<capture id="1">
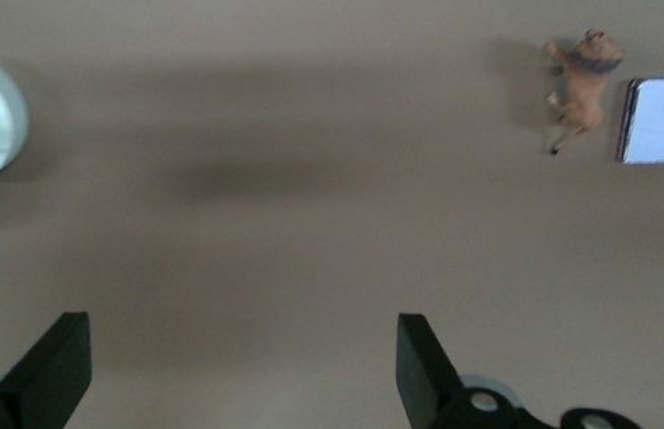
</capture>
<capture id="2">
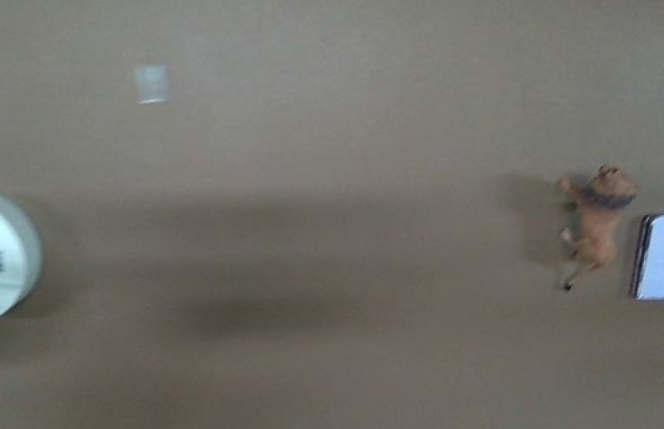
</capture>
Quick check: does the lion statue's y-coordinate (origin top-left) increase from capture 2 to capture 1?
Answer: no
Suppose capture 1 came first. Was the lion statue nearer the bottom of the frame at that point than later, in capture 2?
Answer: no
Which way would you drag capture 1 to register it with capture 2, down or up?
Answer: down
